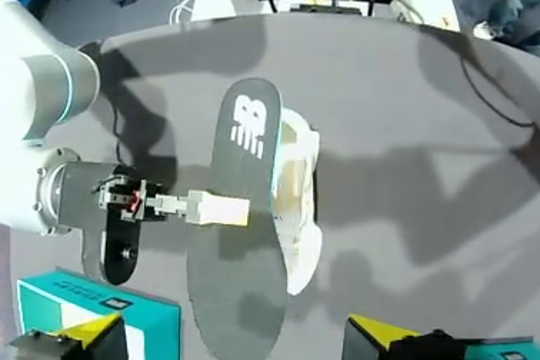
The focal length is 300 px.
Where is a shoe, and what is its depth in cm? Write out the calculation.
Pixel: (297, 147)
Edge pixels: (294, 111), (299, 291)
Apparent span = √((299 - 294)² + (291 - 111)²) = 180 px
True span ≈ 28.0 cm
Depth = focal length · true span / apparent span = 300 · 28.0 / 180 = 46.7 cm
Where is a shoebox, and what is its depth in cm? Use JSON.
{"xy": [56, 299], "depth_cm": 49.3}
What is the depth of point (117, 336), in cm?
9.4
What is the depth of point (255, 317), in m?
0.246
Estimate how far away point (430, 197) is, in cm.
45.8
